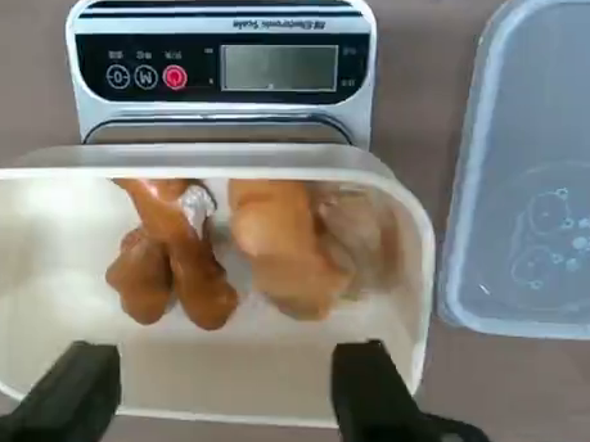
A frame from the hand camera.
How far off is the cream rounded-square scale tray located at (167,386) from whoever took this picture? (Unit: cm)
It's roughly 23.8 cm from the lens.
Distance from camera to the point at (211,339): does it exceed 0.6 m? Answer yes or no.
No
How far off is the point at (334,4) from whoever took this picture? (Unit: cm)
It's about 21.9 cm away.
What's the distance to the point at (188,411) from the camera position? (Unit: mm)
That's 223 mm.
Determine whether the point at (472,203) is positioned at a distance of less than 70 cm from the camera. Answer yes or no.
Yes
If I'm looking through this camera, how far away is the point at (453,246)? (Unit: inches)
11.2 in.
